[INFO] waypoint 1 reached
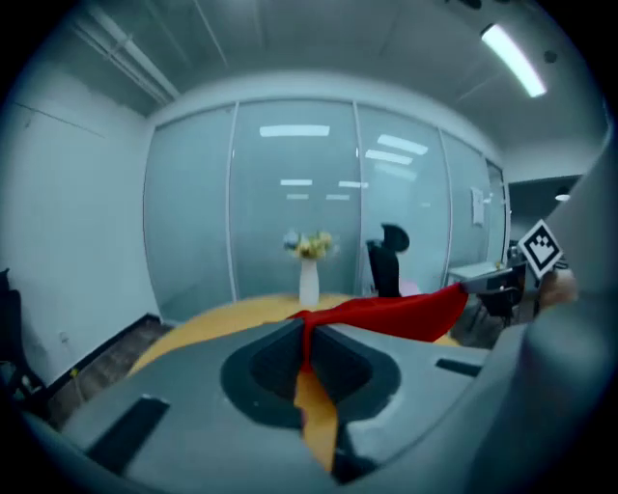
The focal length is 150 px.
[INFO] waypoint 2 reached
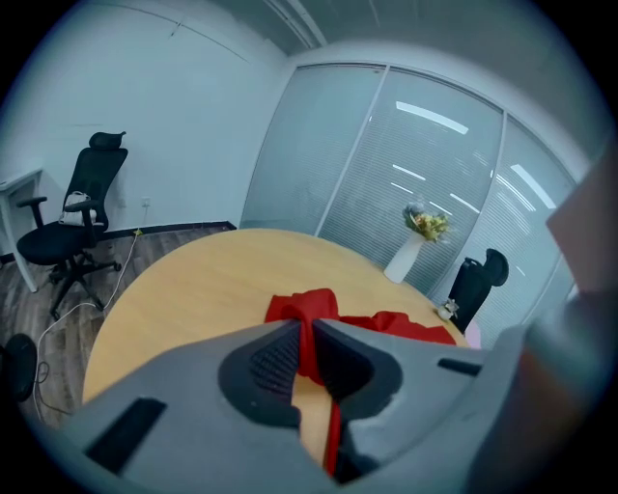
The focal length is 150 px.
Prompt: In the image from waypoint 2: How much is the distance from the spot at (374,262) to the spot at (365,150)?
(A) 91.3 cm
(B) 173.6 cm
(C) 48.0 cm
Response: A

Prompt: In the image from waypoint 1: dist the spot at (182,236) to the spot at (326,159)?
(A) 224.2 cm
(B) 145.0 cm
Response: B

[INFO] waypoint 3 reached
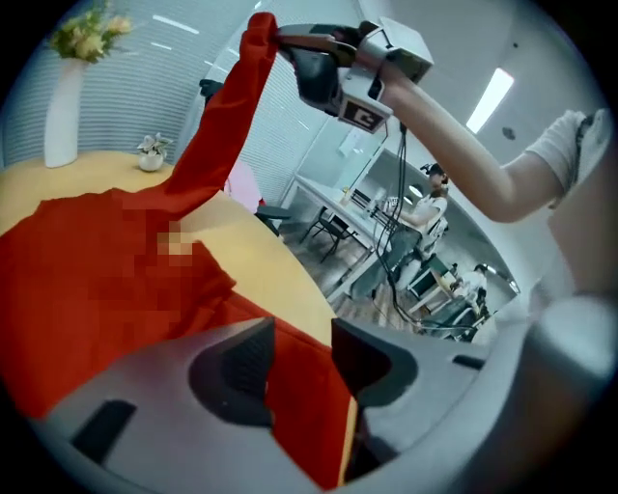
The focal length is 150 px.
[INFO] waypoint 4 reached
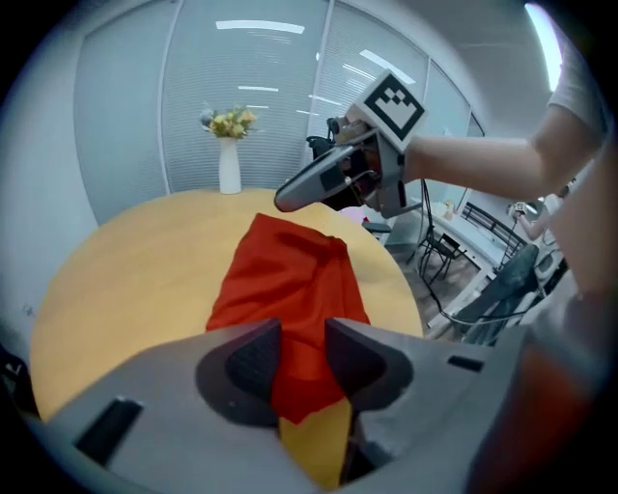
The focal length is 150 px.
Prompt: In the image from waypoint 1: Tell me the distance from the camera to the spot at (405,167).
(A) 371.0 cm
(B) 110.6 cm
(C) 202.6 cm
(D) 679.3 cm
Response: B

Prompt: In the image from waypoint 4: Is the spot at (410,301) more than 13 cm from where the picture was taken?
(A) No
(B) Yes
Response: B

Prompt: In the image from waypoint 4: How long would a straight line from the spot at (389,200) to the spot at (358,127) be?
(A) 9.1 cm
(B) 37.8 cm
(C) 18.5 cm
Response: A

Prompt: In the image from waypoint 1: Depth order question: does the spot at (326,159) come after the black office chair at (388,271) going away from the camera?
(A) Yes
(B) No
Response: A

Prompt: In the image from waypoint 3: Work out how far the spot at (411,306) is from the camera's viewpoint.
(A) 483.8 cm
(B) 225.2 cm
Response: B

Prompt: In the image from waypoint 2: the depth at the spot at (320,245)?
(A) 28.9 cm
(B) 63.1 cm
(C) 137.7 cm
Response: B

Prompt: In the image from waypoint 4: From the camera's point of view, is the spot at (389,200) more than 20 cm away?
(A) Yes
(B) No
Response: B

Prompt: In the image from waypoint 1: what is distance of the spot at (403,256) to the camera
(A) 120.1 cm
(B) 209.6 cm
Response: A

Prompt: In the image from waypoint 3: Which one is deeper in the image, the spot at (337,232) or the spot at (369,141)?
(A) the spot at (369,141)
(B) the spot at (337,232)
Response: A

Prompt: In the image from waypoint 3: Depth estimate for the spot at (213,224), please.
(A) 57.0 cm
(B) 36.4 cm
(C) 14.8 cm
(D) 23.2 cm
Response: D

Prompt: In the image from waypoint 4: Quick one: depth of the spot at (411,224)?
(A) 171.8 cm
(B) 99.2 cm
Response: A

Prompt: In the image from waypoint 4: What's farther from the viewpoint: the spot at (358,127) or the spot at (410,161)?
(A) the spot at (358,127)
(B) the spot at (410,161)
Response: B

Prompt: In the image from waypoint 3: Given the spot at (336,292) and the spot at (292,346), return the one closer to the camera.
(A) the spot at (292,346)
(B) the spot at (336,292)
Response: A

